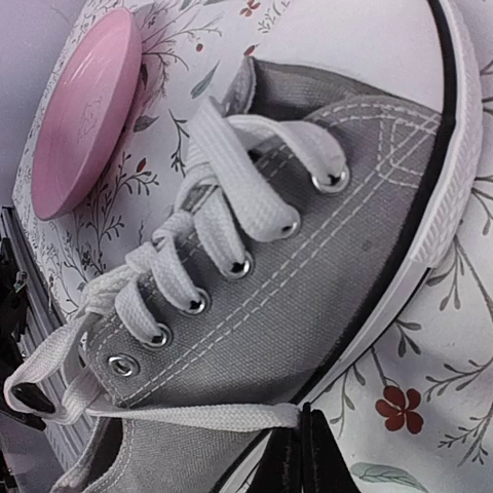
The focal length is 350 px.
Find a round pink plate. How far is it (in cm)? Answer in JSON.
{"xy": [88, 105], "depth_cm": 27.1}
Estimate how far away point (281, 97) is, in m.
0.094
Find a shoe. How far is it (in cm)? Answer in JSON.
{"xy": [292, 249], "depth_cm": 8.7}
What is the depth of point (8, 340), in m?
0.141
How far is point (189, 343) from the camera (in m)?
0.090
